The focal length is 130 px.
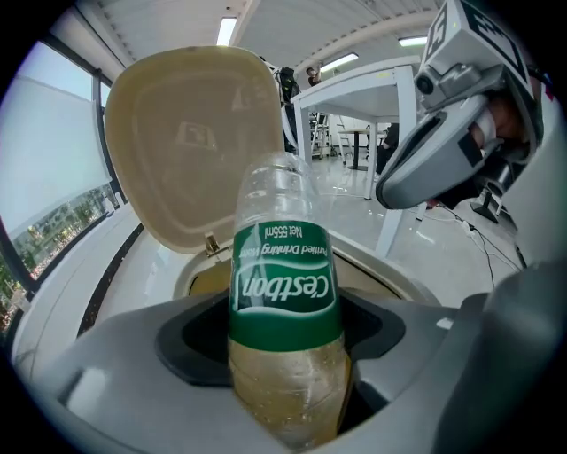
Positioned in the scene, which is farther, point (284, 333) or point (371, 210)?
point (371, 210)

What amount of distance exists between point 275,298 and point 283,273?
0.63 inches

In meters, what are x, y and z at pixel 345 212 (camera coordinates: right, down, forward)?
(0.517, -0.105, 1.049)

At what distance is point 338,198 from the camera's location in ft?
4.189

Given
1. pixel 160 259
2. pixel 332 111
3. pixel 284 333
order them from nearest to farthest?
pixel 284 333
pixel 332 111
pixel 160 259

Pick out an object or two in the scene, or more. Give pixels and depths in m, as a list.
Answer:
- bottle (284, 267): 0.083 m

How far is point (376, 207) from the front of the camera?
103.5cm

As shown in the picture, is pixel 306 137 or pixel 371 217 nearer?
pixel 306 137

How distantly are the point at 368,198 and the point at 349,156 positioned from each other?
3267mm

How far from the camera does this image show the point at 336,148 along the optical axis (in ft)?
14.570

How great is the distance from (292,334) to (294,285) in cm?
3.2

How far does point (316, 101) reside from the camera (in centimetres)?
43.9

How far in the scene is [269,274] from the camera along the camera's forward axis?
0.081m

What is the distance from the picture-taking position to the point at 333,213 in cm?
106.9

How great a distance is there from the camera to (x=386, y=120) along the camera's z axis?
74.6 cm

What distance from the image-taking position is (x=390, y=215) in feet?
1.364

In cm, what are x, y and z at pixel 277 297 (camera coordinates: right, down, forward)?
(-0.3, 4.4, 7.5)

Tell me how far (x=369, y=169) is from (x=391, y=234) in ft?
2.917
